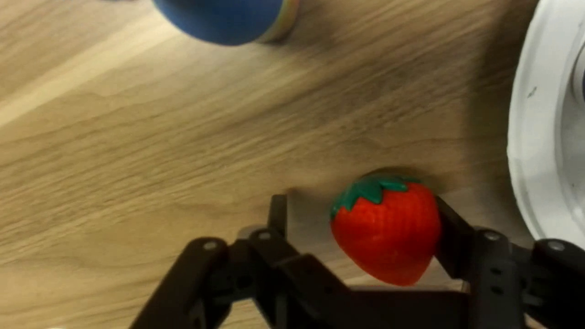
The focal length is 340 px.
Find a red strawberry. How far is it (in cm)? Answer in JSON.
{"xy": [386, 232], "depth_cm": 12.9}
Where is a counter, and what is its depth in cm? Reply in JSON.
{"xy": [183, 151], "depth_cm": 17.4}
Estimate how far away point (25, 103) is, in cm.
17.6
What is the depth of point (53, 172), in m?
0.190
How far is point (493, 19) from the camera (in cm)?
13.3
